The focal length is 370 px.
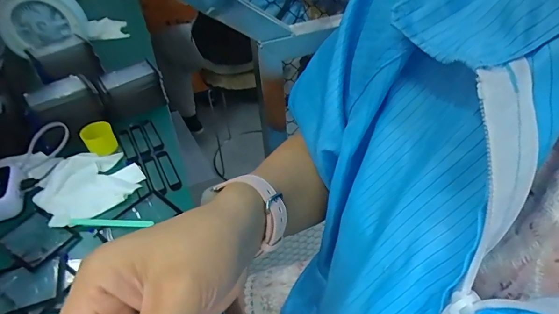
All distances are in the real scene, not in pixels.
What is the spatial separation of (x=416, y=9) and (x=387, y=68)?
36 millimetres

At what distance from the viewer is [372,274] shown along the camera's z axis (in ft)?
0.673

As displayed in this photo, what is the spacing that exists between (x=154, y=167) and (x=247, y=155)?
1.168m

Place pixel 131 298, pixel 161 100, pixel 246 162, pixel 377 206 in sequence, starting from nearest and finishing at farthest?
pixel 131 298 → pixel 377 206 → pixel 161 100 → pixel 246 162

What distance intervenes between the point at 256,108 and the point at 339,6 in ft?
4.857

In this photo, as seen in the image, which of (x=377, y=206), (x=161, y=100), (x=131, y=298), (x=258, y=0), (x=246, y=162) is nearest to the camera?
(x=131, y=298)

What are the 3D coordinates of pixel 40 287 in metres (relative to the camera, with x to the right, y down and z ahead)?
(-0.239, 0.131, 0.374)

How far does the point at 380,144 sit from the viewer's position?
0.226m

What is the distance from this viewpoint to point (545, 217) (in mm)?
142

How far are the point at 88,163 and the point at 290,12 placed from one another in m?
0.326

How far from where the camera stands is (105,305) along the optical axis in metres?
0.159

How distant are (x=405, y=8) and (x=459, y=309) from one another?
0.138m

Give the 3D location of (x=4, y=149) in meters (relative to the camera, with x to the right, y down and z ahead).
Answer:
(-0.366, -0.010, 0.498)

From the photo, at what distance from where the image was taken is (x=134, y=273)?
0.548ft

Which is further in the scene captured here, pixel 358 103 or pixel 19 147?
pixel 19 147

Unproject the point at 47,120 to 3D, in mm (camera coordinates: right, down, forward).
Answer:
(-311, -49, 501)

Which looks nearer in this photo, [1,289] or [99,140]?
[1,289]

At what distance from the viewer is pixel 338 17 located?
0.399m

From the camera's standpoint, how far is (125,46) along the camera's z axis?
2.779 ft

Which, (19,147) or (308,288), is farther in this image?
(19,147)

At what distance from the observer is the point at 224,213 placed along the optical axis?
0.666ft

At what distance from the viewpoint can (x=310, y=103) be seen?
0.318 m

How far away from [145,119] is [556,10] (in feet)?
1.766
